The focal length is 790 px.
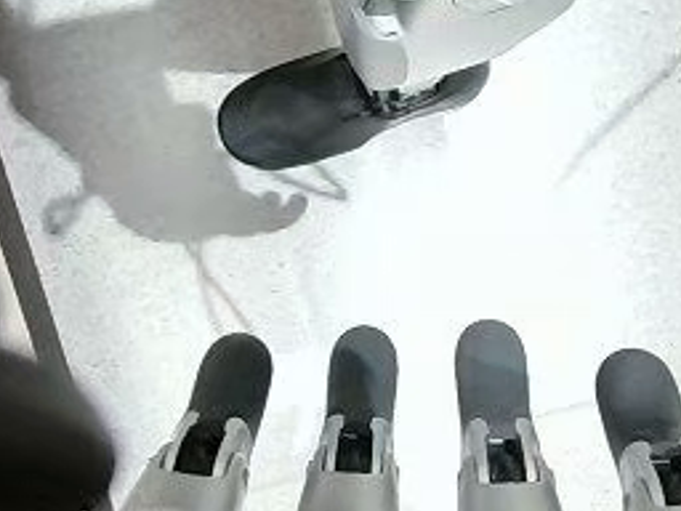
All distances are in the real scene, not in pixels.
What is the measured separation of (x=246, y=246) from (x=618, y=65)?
0.916ft

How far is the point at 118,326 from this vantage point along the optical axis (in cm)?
54.9

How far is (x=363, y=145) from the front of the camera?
0.543 m

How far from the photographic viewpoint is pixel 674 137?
550 mm

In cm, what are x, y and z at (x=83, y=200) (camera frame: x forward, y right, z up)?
(54.8, -17.4, 3.6)

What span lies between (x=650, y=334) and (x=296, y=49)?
0.313m

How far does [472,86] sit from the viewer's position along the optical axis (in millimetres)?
532

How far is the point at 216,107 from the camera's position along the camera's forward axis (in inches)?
21.69

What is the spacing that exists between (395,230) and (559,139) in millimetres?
127

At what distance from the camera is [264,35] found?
0.550m

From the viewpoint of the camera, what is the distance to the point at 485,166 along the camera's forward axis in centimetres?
55.4

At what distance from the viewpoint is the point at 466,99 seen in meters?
0.538

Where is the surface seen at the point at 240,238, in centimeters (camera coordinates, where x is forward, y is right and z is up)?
(55.2, -6.9, 1.1)

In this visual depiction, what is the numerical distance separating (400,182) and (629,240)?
16.4cm

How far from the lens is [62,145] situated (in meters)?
0.548

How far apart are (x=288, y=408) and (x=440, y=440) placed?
0.366 ft

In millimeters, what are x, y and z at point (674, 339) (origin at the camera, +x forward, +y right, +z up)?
(553, 236, -59)
